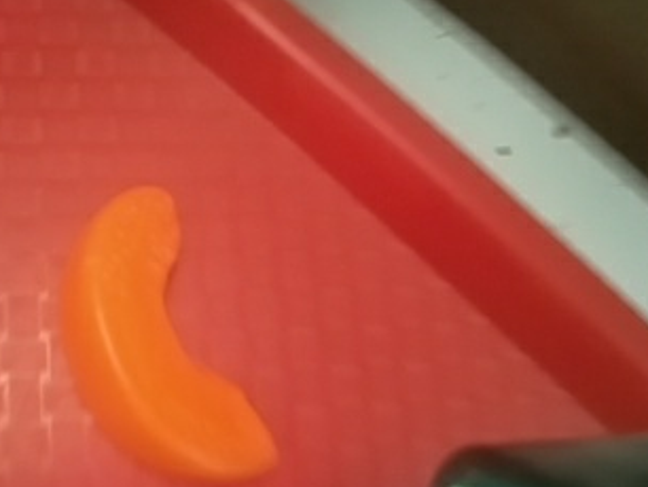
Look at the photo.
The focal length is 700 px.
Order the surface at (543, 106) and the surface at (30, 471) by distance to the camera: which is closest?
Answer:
It looks like the surface at (30, 471) is nearer.
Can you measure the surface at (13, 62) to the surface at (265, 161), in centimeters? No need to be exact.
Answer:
Roughly 6 cm in a straight line.
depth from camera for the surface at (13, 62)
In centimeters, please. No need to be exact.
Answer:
The surface at (13, 62) sits about 15 cm away.
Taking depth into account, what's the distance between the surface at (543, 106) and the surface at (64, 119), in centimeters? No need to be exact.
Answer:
The distance is about 12 cm.
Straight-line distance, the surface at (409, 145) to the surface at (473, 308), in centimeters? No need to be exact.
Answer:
The distance is about 4 cm.
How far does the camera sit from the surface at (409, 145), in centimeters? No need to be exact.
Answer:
The surface at (409, 145) sits about 16 cm away.
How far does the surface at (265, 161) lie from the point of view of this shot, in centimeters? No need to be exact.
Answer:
Approximately 16 cm.
